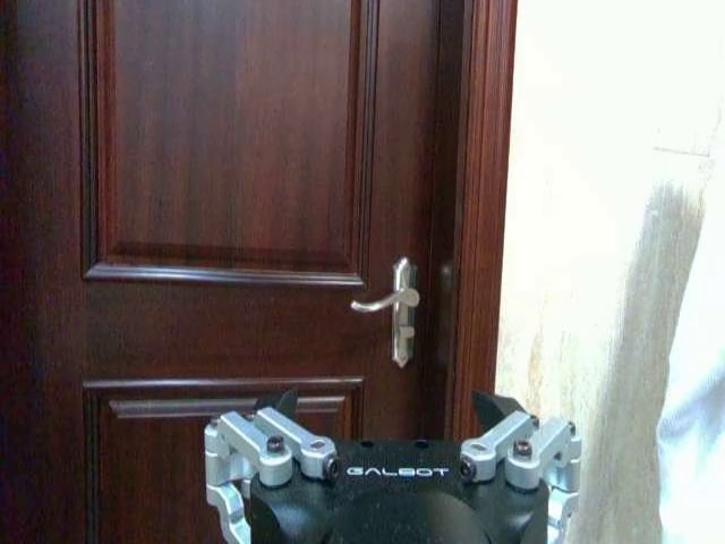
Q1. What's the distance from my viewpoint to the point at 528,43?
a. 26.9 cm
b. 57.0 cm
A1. b

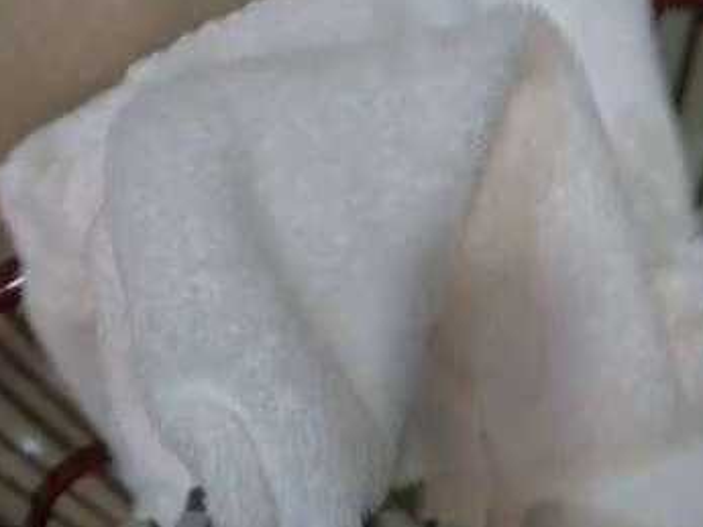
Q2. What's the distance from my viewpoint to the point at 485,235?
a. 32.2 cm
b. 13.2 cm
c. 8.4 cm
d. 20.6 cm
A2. d

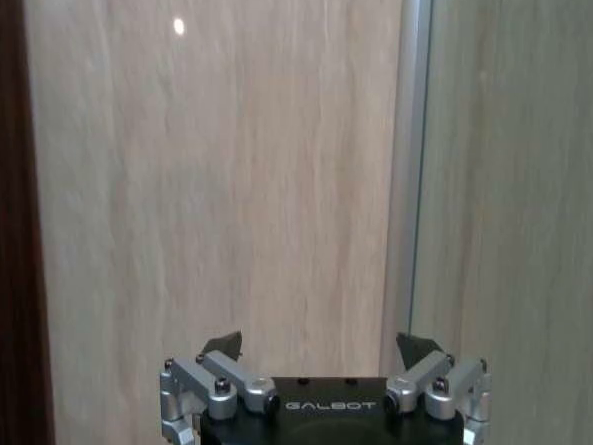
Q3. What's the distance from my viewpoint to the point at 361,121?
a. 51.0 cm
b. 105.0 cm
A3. a

